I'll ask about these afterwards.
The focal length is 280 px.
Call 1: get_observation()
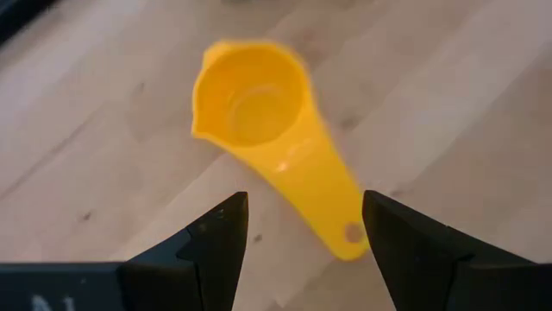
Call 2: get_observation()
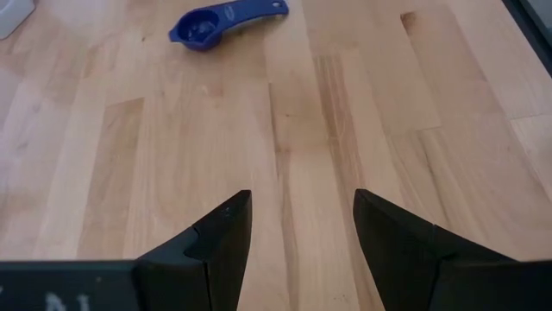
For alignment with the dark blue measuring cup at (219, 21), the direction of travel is left.
